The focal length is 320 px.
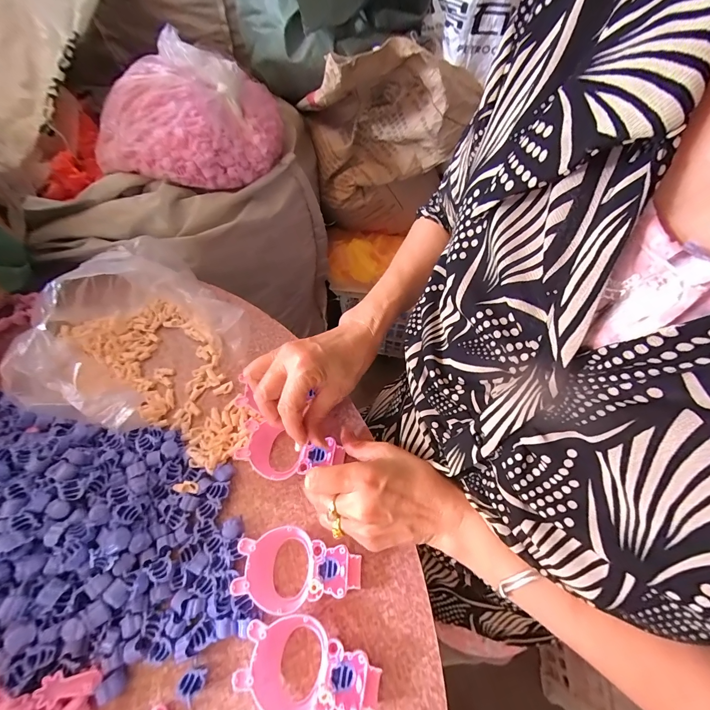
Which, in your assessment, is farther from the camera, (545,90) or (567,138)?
(545,90)

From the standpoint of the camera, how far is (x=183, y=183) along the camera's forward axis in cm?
50.2

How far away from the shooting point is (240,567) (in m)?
0.29

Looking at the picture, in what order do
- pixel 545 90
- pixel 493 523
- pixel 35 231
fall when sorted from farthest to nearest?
pixel 35 231 > pixel 493 523 > pixel 545 90

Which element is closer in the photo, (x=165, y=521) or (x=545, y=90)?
(x=545, y=90)

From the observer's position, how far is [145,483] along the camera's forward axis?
30.6cm

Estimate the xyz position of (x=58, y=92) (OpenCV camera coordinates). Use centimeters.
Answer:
(-51.6, -45.5, 56.3)

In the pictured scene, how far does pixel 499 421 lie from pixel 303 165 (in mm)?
624

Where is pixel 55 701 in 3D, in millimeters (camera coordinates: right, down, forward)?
(-220, 254, 238)

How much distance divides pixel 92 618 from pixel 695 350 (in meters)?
0.41

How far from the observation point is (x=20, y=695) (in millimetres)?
235

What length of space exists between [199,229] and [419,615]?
56.6 centimetres

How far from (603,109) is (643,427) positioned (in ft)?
0.44

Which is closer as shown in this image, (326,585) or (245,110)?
(326,585)

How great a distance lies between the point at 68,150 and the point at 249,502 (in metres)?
0.70

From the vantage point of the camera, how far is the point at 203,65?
20.91 inches

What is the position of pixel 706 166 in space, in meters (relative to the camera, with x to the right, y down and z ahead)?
(0.124, -0.067, 0.114)

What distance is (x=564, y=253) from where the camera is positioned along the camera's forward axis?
0.15m

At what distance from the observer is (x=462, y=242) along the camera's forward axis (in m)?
0.22

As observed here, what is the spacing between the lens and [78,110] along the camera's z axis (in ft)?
1.97

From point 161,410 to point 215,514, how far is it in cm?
13.5

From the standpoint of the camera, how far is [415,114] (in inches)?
23.08

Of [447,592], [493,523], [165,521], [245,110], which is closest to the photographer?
[493,523]
